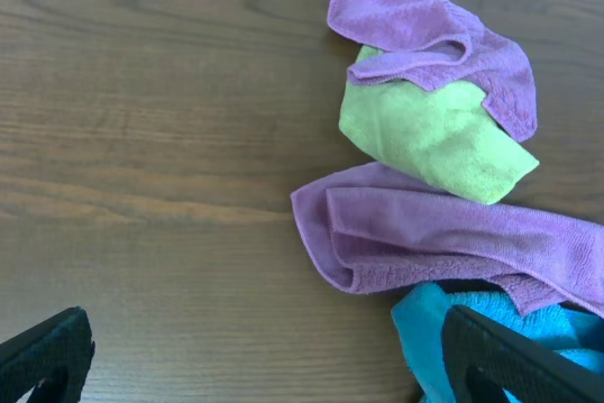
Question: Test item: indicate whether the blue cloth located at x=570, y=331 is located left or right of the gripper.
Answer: right

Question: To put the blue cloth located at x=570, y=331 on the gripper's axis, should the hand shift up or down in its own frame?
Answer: down

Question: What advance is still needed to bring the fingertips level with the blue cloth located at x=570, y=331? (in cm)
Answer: 15 cm

